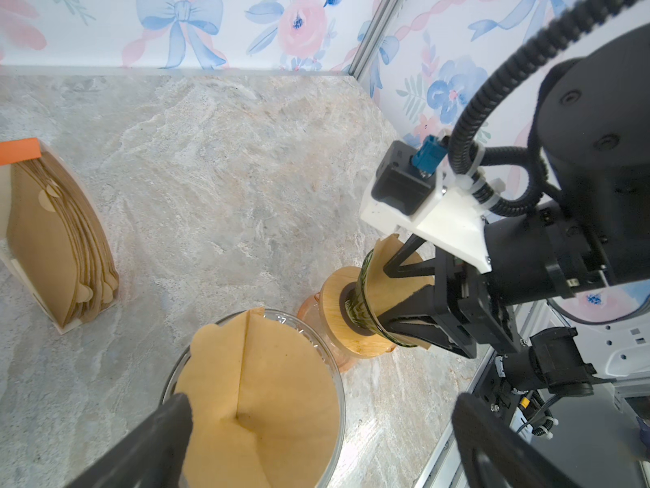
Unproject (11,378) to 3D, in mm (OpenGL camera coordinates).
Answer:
(-278, -111, -238)

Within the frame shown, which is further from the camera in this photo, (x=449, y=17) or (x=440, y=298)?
(x=449, y=17)

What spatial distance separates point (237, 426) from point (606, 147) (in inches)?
9.88

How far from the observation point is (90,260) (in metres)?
0.262

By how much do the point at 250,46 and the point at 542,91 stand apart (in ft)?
2.054

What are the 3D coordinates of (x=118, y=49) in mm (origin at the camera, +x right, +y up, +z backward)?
(-340, 300, -458)

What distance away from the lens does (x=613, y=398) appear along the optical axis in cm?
60.7

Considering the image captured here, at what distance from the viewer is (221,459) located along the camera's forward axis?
0.163 m

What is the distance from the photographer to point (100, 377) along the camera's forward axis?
0.865ft

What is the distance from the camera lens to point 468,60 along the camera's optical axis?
655 mm

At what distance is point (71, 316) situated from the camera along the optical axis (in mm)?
268

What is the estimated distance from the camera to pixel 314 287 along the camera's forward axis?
1.372ft

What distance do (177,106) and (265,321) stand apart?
0.447 m

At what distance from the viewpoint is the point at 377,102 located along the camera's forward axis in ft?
2.798

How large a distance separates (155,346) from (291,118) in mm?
473

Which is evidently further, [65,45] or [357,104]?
[357,104]

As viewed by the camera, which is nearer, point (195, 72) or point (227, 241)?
point (227, 241)

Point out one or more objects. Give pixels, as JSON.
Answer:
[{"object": "clear dripper", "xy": [321, 344]}]
